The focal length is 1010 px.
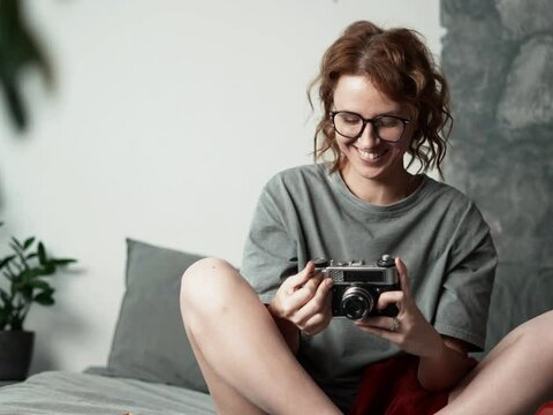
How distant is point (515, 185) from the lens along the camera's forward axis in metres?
2.76

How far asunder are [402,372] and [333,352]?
0.13 m

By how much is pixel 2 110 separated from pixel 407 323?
1330mm

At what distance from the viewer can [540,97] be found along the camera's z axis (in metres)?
2.76

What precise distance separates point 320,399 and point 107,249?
1.48 metres

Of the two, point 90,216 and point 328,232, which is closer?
point 328,232

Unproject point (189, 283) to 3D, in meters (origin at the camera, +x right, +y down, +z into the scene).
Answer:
(-0.14, 0.12, 1.61)

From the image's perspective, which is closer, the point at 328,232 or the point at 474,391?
the point at 474,391

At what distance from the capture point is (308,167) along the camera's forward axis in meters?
1.96

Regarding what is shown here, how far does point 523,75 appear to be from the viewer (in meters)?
2.76

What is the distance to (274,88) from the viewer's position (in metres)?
2.86

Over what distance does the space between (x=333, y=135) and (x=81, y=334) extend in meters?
1.28

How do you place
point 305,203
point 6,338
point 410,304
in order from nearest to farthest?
point 410,304, point 305,203, point 6,338

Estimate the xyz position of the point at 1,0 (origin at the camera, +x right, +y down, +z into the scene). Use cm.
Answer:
(-8, -6, 28)

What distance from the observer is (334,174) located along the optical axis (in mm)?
1931

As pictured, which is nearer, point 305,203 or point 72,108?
point 305,203

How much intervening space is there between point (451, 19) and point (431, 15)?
5 centimetres

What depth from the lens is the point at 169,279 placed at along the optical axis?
254 cm

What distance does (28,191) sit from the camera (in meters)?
2.89

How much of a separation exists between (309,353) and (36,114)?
1.58 m

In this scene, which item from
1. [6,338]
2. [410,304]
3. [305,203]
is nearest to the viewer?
[410,304]

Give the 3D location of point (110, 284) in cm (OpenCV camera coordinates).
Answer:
(-48, 22, 288)

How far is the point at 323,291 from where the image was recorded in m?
1.55
